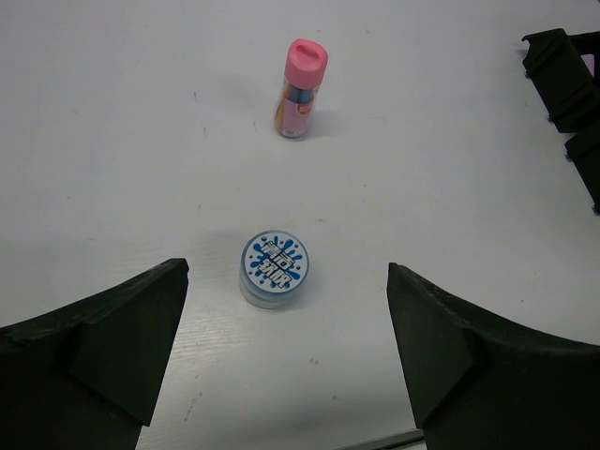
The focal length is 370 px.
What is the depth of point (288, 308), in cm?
39.7
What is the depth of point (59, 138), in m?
0.422
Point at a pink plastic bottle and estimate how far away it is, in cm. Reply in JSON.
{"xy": [307, 56], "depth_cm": 36.9}
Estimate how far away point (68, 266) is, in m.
0.373
